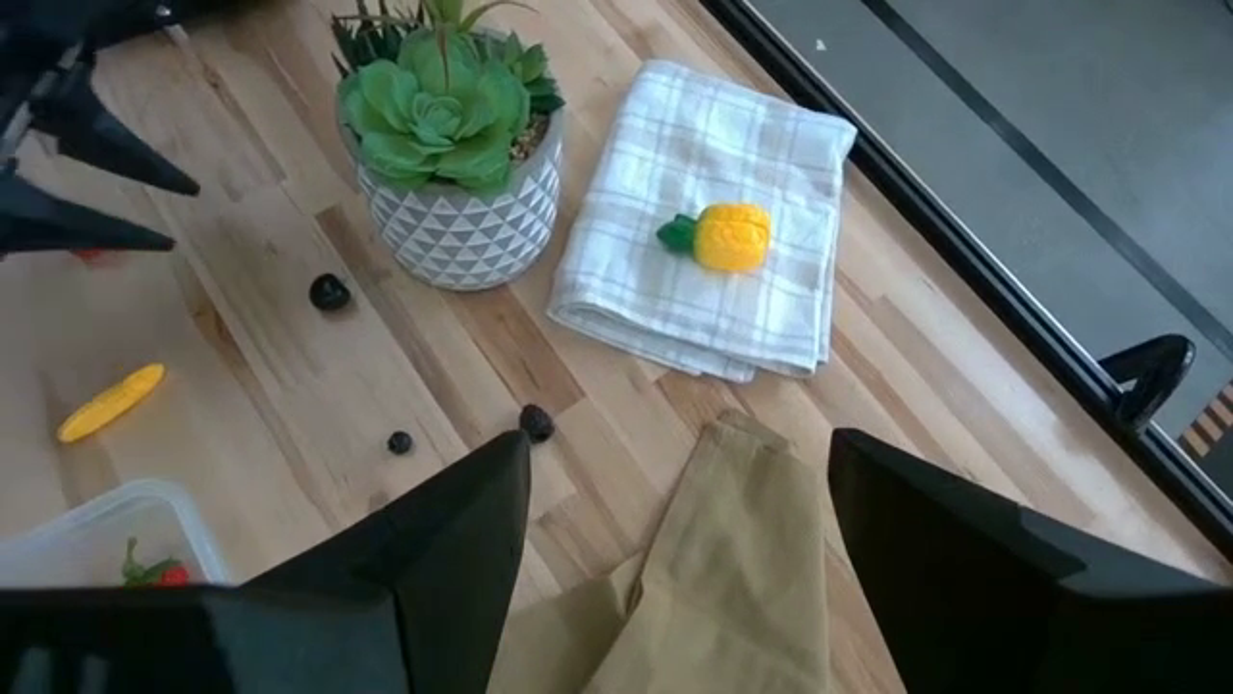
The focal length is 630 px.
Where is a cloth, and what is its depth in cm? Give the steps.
Position in the image: (713, 143)
Edge pixels: (591, 188), (832, 268)
Apparent size = √((832 - 591)² + (268 - 188)²) = 254 px
Actual size ≈ 19.9 cm
Depth = focal length × actual size / apparent size = 630 × 19.9 / 254 = 49.4 cm
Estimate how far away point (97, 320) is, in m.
0.415
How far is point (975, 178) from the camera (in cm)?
172.5
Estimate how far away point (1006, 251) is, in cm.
164.6
